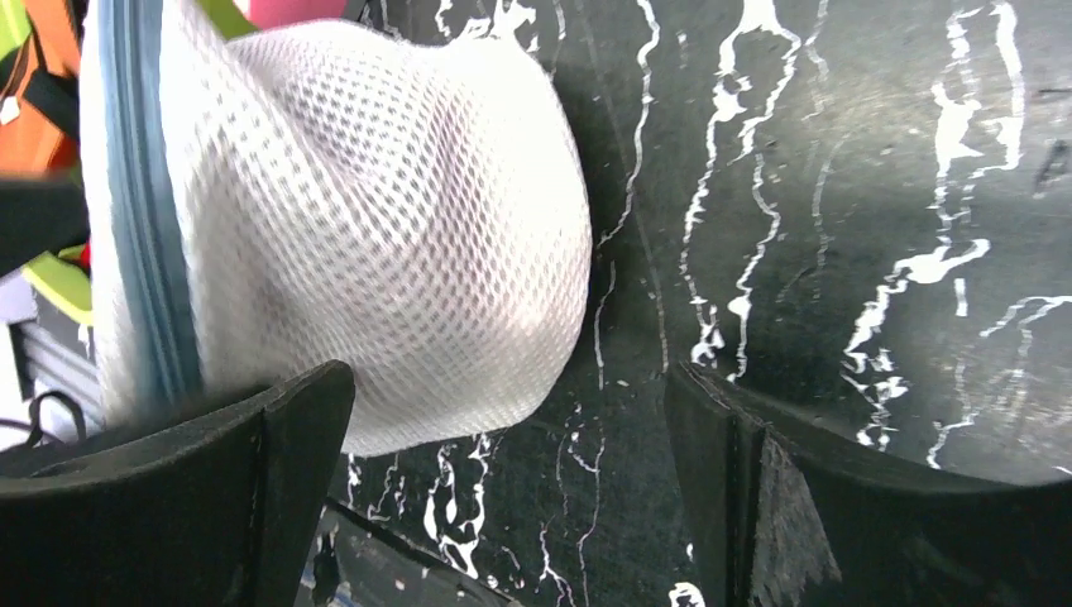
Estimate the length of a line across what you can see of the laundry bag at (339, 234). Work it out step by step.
True span ≈ 12.9 cm
Endpoints: (87, 204), (588, 265)
Apparent span = √((588 − 87)² + (265 − 204)²) = 505 px
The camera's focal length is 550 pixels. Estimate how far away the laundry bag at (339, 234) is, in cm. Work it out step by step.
Distance from the camera = focal length × true span ÷ apparent span = 550 × 12.9 ÷ 505 = 14.0 cm
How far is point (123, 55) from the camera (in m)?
0.104
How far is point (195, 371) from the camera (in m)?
0.117
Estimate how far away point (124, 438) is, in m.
0.107
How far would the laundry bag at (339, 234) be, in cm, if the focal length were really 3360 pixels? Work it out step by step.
Distance from the camera = focal length × true span ÷ apparent span = 3360 × 12.9 ÷ 505 = 85.8 cm
